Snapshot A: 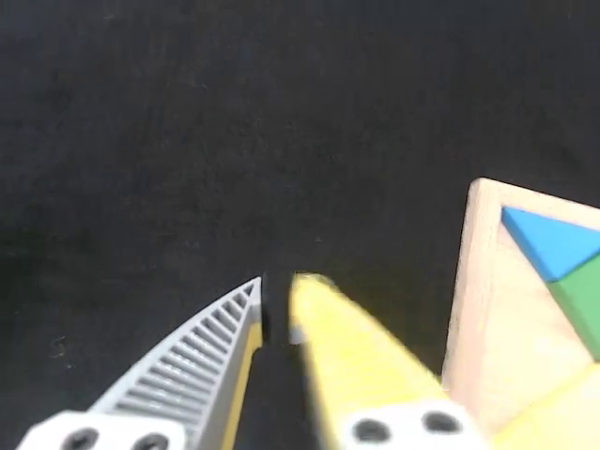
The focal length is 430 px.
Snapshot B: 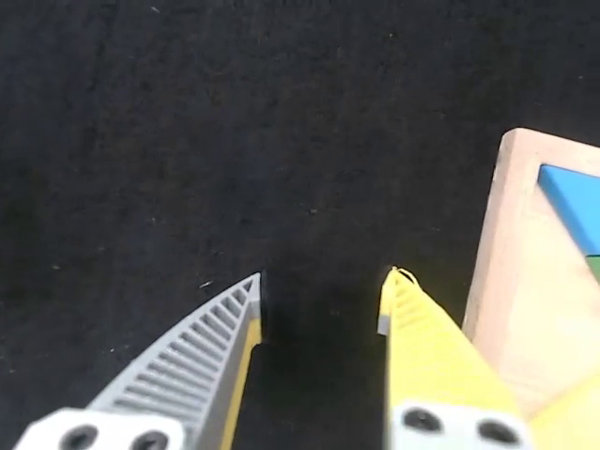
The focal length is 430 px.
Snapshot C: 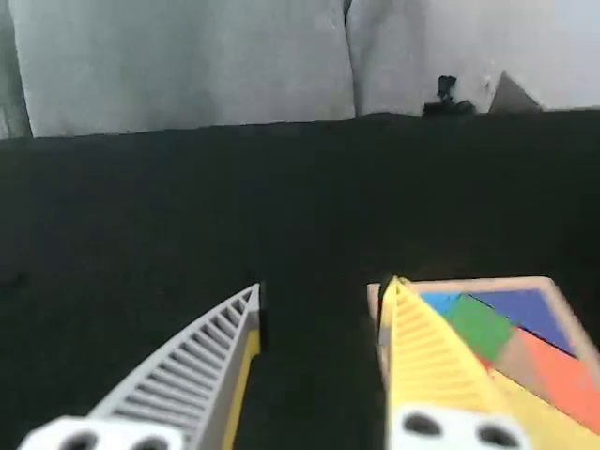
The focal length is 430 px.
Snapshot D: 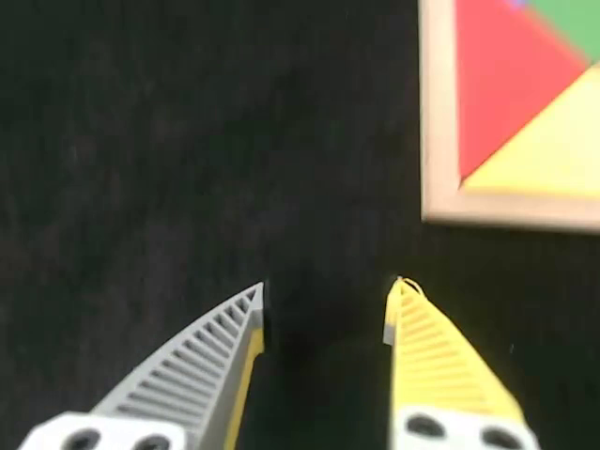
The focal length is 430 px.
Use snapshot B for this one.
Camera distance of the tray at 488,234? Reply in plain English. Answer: 0.144 m, roughly.
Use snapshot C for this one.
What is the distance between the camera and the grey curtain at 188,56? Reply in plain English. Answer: I'd say 0.559 m.
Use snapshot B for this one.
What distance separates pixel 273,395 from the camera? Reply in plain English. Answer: I'd estimate 0.136 m.
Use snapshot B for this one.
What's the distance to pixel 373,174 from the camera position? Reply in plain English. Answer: Estimated at 0.144 m.
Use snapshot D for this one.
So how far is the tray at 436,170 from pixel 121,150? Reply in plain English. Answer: I'd say 0.109 m.
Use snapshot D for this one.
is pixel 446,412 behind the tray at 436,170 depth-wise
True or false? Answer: False
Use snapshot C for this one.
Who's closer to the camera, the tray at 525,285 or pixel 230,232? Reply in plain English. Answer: Closer: the tray at 525,285
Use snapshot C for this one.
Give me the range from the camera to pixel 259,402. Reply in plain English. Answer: It's roughly 0.239 m from the lens.
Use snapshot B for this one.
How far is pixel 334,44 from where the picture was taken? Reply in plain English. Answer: 0.145 m or so.
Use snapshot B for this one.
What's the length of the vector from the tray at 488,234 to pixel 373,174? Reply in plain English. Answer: The distance is about 0.043 m.
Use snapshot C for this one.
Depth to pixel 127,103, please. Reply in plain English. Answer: Roughly 0.566 m.
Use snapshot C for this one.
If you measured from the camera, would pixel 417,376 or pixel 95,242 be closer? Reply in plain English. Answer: That would be pixel 417,376.
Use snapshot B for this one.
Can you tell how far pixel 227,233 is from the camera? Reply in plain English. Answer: Looks like 0.138 m.
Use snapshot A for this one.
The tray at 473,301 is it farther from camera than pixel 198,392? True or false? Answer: True
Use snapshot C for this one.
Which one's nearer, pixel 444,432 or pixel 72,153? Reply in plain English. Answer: Pixel 444,432, I think.
